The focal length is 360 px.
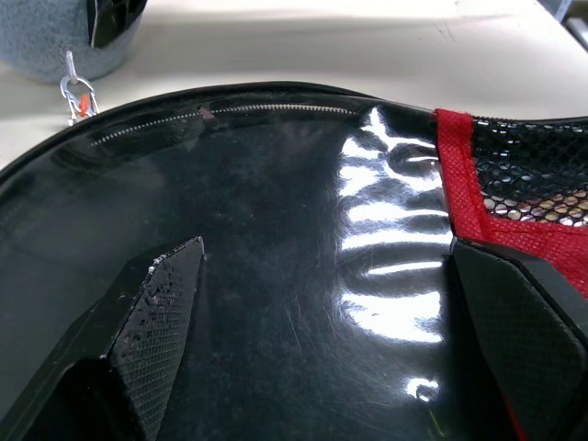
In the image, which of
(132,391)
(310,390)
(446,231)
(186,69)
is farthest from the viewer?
(186,69)

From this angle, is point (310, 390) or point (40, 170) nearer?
point (310, 390)

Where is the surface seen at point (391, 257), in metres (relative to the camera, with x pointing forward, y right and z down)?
(0.104, 0.028, 0.010)

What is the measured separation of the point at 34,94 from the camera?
171 millimetres

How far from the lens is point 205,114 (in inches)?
5.35

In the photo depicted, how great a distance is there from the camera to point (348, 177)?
0.391ft

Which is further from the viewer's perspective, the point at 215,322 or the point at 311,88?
the point at 311,88

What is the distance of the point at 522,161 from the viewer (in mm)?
120

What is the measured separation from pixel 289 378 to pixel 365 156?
2.95 inches

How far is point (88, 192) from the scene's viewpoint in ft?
0.391

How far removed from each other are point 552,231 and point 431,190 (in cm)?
3.7

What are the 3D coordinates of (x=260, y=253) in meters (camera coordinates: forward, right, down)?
(0.106, -0.010, 0.009)

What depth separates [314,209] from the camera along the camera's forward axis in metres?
0.113

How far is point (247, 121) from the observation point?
13.3cm

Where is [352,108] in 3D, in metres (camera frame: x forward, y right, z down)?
(0.131, 0.021, -0.041)

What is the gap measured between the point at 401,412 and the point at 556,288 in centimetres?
4.3

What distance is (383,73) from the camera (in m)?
0.185

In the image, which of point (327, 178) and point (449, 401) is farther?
point (327, 178)

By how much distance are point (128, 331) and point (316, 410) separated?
4.6 centimetres

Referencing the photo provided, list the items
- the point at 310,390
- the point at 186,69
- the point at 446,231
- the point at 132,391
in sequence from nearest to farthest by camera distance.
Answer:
the point at 132,391 < the point at 310,390 < the point at 446,231 < the point at 186,69

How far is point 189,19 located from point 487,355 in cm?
23.5

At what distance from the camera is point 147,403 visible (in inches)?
2.57

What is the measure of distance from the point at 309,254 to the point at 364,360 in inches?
1.30
